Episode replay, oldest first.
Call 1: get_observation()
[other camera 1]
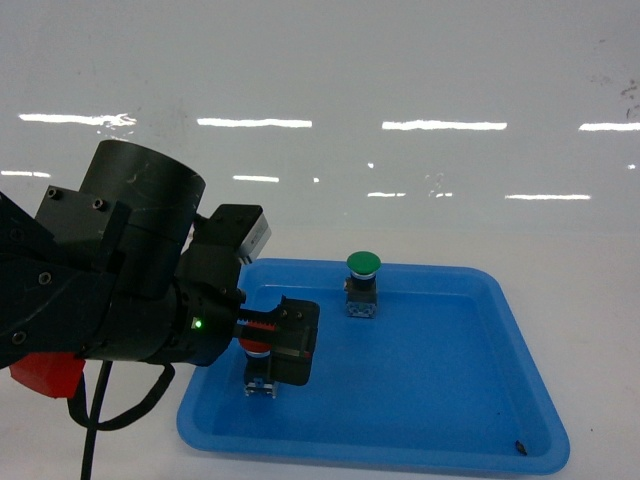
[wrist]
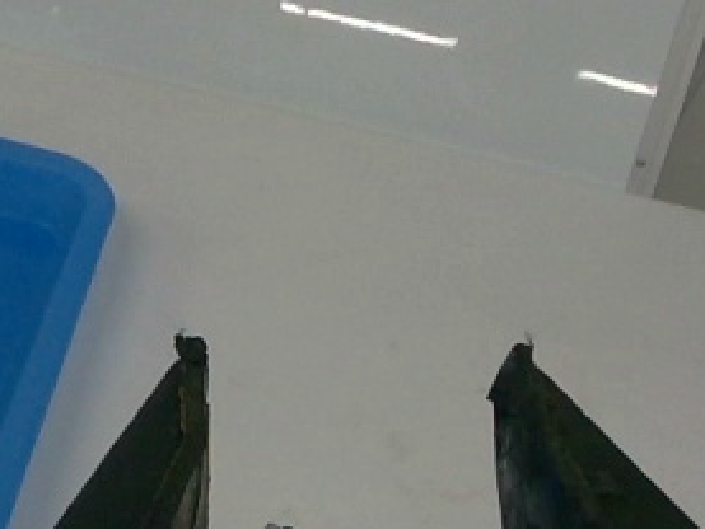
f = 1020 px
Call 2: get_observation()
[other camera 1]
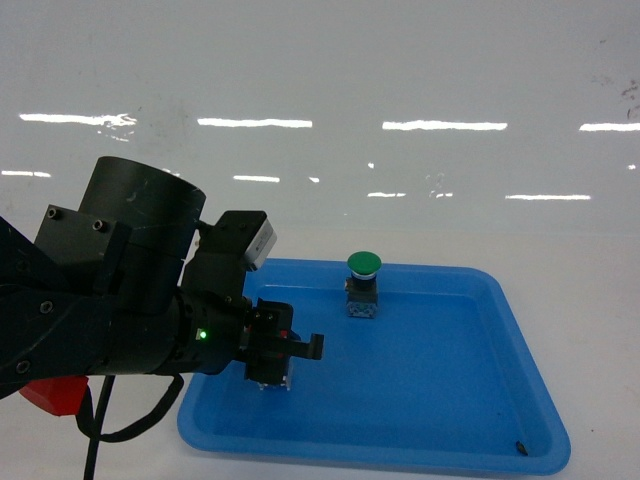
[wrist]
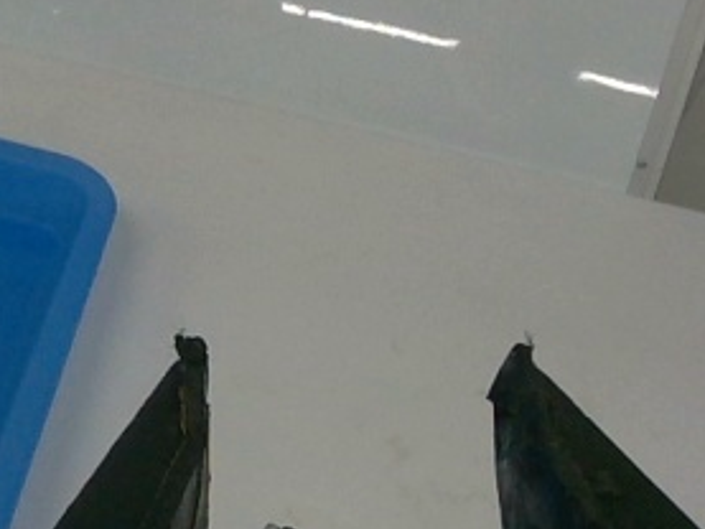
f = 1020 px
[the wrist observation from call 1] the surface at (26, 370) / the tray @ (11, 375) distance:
3.6 centimeters
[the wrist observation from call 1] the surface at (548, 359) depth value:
53.7 centimeters
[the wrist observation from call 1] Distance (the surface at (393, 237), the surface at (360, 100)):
12.8 centimeters
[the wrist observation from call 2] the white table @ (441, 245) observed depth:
58.4 centimeters
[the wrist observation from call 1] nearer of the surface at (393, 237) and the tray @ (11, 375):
the tray @ (11, 375)
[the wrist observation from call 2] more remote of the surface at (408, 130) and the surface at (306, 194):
the surface at (408, 130)
